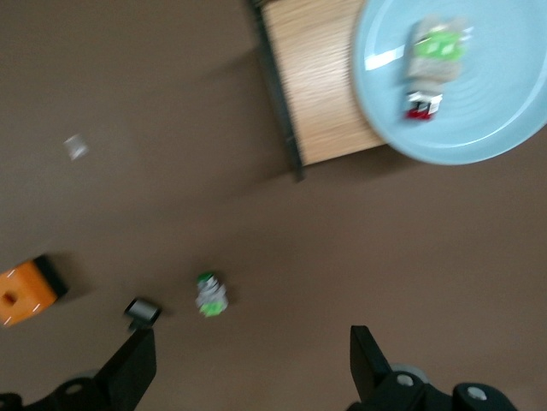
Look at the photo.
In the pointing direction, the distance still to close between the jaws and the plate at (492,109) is 15.0 centimeters.
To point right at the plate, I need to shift 20.9 centimeters to the right and 14.1 centimeters up.
